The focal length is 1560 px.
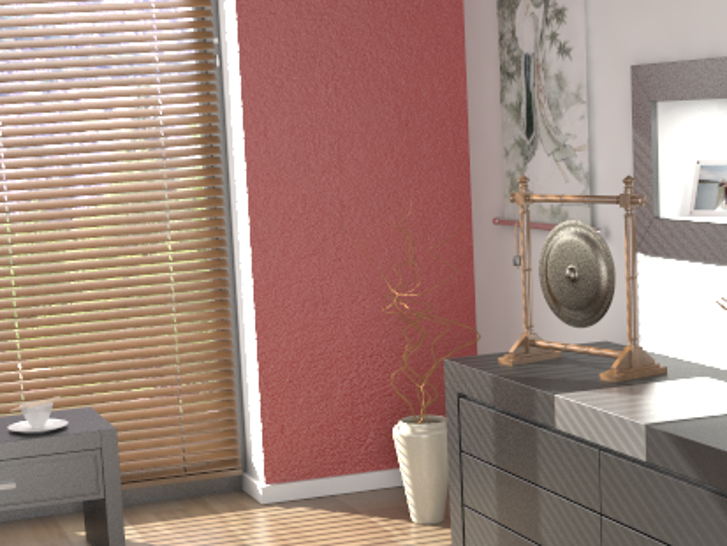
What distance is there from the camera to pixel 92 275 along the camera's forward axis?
5167mm

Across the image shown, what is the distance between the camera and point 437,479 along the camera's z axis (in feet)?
16.0

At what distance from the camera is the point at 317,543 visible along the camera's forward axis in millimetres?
4743

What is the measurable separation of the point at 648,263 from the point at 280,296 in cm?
135

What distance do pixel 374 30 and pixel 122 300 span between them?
1.23 meters

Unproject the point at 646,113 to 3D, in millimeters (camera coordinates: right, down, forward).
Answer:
(753, -424, 4305)

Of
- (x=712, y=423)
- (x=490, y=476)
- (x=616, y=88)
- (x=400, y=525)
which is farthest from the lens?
(x=400, y=525)

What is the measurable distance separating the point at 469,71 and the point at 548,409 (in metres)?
1.88

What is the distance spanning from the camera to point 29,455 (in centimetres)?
441

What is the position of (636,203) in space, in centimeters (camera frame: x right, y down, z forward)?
(65, -17, 387)

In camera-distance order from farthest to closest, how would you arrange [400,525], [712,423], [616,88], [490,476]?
1. [400,525]
2. [616,88]
3. [490,476]
4. [712,423]

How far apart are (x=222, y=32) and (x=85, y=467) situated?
161cm

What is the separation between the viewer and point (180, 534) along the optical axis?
4.90m

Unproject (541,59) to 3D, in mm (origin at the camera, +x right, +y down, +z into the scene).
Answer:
(532, -645, 4842)

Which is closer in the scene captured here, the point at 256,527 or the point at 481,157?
the point at 256,527

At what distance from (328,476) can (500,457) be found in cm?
139

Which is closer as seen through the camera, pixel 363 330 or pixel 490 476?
pixel 490 476

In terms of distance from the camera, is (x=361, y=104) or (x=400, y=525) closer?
(x=400, y=525)

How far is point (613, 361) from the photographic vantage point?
417 cm

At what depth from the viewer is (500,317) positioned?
5298 millimetres

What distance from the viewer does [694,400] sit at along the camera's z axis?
141 inches

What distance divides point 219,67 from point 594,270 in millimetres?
1811

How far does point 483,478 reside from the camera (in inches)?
164
